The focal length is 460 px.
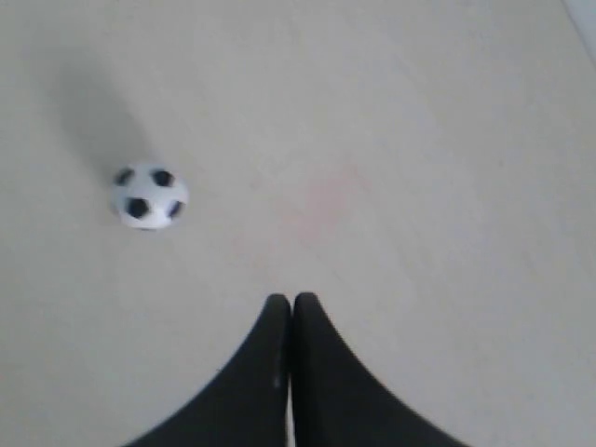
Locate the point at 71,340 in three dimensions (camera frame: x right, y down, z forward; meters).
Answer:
(-0.109, 0.066, 0.225)

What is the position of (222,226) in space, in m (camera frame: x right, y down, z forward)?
(-0.042, 0.012, 0.258)

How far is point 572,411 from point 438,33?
0.290m

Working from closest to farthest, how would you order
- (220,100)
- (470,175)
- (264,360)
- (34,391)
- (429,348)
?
(264,360), (34,391), (220,100), (429,348), (470,175)

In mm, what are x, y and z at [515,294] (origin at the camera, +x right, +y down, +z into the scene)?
(155, 64, 329)

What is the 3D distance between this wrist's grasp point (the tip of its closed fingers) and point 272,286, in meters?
0.145

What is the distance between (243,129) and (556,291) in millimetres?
259

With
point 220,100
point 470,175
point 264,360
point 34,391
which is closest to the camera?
point 264,360

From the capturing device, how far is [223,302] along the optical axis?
0.830 ft

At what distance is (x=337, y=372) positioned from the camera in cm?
8.0

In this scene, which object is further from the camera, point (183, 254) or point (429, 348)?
point (429, 348)

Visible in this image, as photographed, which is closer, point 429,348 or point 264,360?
point 264,360

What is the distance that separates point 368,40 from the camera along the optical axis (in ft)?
1.009

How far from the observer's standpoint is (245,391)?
7.3cm

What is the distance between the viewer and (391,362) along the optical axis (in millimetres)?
287

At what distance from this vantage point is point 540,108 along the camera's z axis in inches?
14.07

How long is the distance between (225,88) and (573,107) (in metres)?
0.282

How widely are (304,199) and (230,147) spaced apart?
0.178 ft

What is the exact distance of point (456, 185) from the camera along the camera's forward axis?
0.320 meters

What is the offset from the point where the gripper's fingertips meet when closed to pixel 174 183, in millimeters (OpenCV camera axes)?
(-58, -42, 98)

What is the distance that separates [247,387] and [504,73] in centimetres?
34.4

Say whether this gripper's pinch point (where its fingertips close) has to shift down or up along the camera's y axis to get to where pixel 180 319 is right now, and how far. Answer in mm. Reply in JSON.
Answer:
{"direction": "down", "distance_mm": 29}

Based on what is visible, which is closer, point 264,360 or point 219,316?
point 264,360

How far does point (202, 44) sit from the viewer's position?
0.266 metres

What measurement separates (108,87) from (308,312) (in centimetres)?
19.5

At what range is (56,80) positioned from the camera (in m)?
0.236

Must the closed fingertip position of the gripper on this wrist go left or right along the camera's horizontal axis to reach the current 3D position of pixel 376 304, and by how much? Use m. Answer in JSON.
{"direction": "right", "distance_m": 0.051}
